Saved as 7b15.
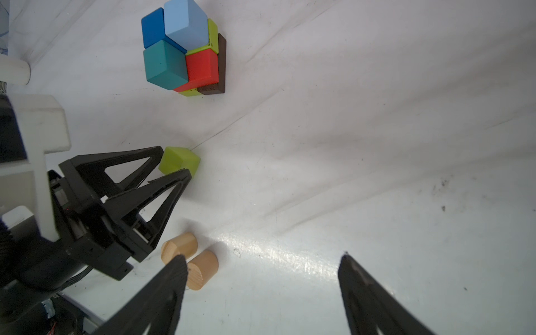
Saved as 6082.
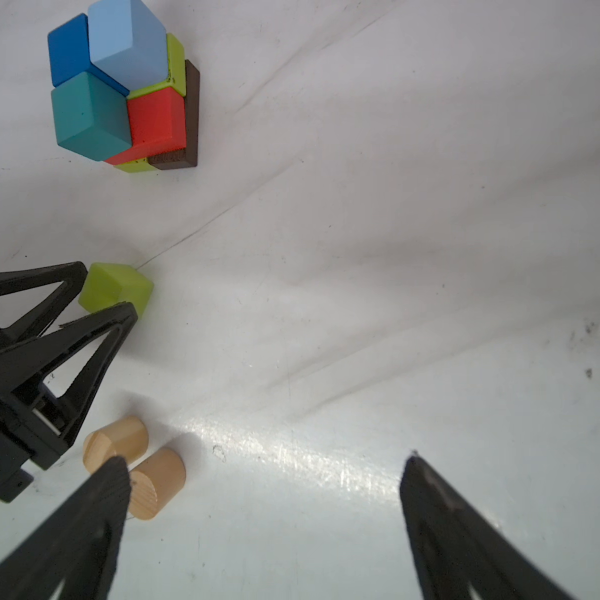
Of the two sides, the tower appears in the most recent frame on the left.
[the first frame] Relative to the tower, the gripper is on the right.
